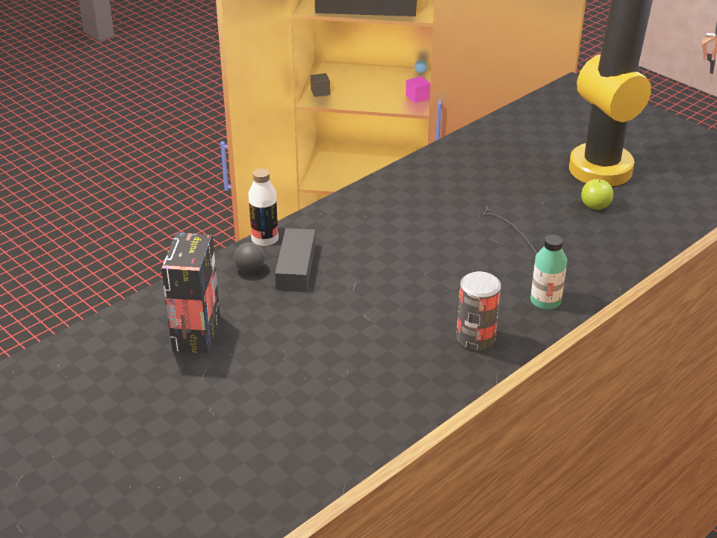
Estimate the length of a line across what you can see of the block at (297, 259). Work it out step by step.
Actual span ~ 6.2 cm
Opposite edges: (279, 256), (312, 262)
Apparent span = sqrt((312 - 279)**2 + (262 - 256)**2) = 34 px
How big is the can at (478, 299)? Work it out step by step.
Actual span ~ 13.3 cm
Opposite edges: (475, 350), (481, 272)
Apparent span = sqrt((481 - 475)**2 + (350 - 272)**2) = 78 px
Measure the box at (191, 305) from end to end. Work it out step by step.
Actual span ~ 20.0 cm
Opposite edges: (185, 233), (196, 352)
Apparent span = sqrt((196 - 185)**2 + (352 - 233)**2) = 120 px
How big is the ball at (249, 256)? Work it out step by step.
Actual span ~ 5.4 cm
Opposite edges: (249, 243), (249, 273)
Apparent span = 273 - 243 = 30 px
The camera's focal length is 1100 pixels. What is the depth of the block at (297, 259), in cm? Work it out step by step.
Distance from the camera = focal length * actual span / apparent span = 1100 * 6.2 / 34 = 200.6 cm
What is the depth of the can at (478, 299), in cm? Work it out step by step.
Distance from the camera = focal length * actual span / apparent span = 1100 * 13.3 / 78 = 187.6 cm
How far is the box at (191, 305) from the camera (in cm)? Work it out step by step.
Distance from the camera = focal length * actual span / apparent span = 1100 * 20.0 / 120 = 183.3 cm
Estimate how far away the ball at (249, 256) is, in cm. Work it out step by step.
Distance from the camera = focal length * actual span / apparent span = 1100 * 5.4 / 30 = 198.0 cm
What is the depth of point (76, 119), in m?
4.187
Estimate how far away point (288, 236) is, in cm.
204.0
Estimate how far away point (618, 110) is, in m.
2.139
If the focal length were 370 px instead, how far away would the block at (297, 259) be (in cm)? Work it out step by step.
Distance from the camera = focal length * actual span / apparent span = 370 * 6.2 / 34 = 67.5 cm
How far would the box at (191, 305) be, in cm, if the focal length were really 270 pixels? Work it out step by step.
Distance from the camera = focal length * actual span / apparent span = 270 * 20.0 / 120 = 45.0 cm
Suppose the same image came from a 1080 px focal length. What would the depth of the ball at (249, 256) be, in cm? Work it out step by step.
Distance from the camera = focal length * actual span / apparent span = 1080 * 5.4 / 30 = 194.4 cm
